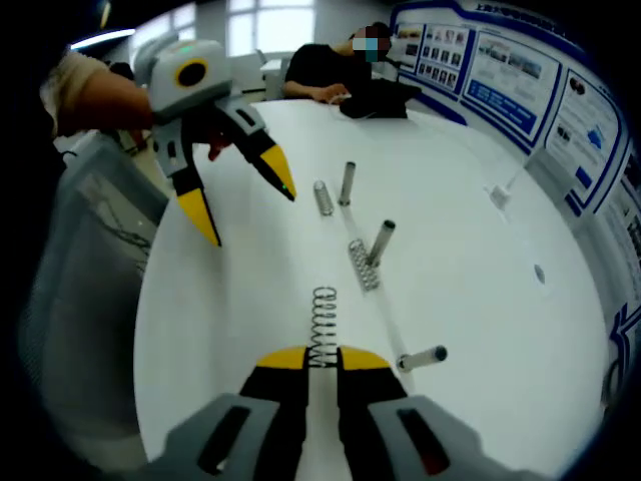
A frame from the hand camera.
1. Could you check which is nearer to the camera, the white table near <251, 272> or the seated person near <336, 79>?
the white table
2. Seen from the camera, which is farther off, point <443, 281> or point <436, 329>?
point <443, 281>
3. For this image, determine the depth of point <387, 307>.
18.6 cm
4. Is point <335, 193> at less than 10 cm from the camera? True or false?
false
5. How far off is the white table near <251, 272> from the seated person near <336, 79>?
87.3 cm
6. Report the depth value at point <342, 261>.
21.3 cm
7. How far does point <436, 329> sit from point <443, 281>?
5.8 cm
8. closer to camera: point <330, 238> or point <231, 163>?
point <330, 238>
